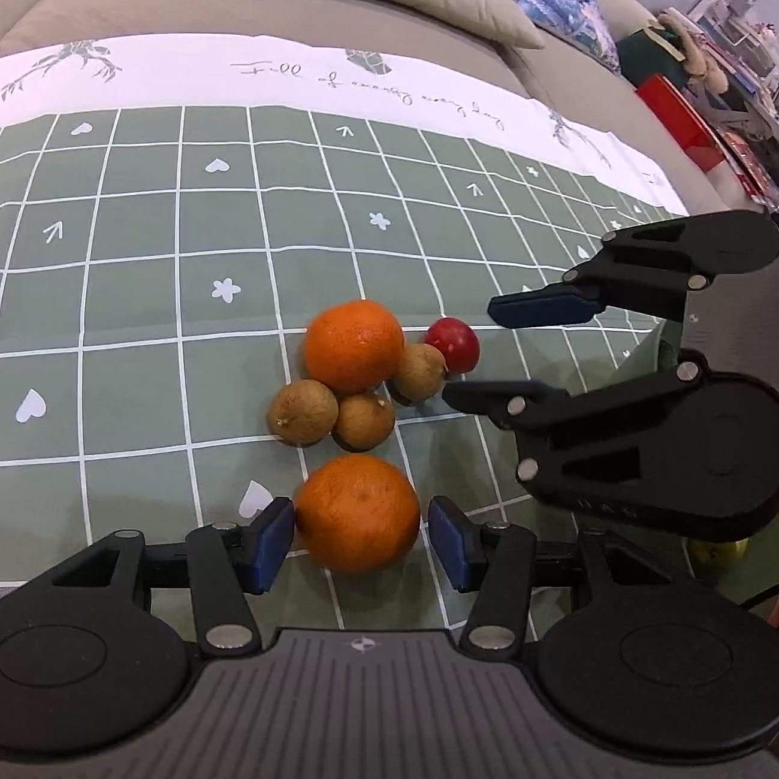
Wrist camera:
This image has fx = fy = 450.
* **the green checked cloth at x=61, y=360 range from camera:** 16 centimeters
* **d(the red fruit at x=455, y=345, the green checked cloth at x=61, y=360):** 18 centimeters
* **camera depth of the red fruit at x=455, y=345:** 21 centimeters
